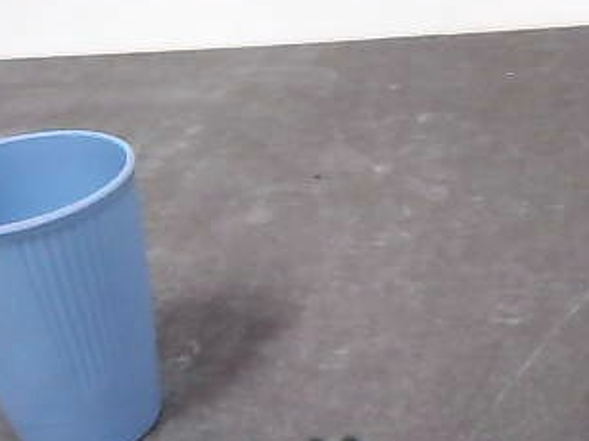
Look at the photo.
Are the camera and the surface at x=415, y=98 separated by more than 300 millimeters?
Yes
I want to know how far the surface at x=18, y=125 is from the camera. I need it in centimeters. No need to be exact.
68 centimeters
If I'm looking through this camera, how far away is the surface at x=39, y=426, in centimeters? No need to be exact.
31 centimeters
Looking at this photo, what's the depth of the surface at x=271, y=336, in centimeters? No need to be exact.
38 centimeters
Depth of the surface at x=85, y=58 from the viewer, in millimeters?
830 millimeters
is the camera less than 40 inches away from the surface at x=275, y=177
Yes
